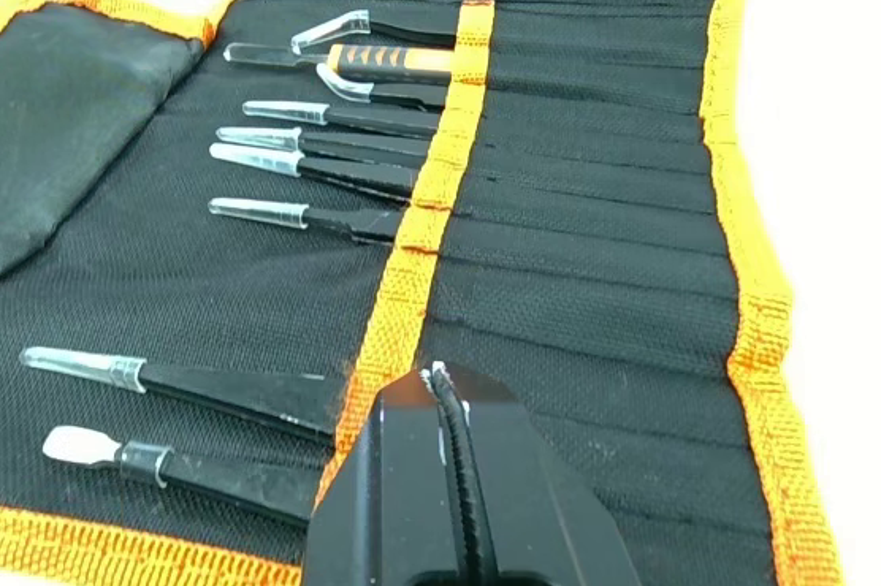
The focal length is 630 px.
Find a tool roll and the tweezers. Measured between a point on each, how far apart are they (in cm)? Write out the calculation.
Tool roll: pixel (575, 254), depth ~ 13.1 cm
Tweezers: pixel (431, 27), depth ~ 19.1 cm
Gap across the image ~ 8.3 cm
Depth gap = 19.1 - 13.1 = 6.0 cm
Distance = sqrt(gap across the image**2 + depth gap**2) = sqrt(8.3**2 + 6.0**2) = 10.2 cm
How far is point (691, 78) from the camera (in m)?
0.174
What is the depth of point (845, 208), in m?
0.145
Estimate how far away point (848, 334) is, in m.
0.119
